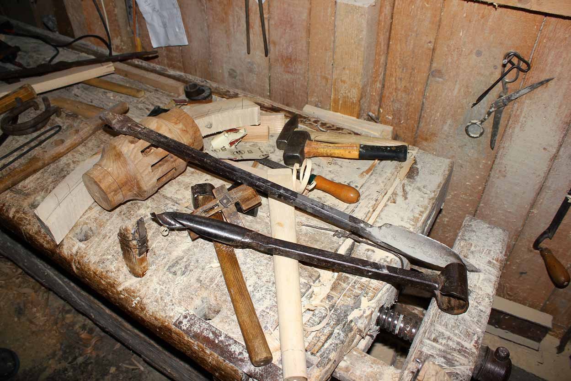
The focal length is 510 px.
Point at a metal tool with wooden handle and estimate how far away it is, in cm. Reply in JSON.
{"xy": [237, 287], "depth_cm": 95.4}
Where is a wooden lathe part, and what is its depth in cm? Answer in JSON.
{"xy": [140, 161], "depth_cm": 106.9}
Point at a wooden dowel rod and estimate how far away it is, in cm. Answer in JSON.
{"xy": [114, 87], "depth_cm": 152.6}
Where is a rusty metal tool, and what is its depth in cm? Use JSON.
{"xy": [306, 204], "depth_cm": 101.5}
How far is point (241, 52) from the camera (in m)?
1.527
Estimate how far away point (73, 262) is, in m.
1.078
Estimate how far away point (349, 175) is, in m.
1.217
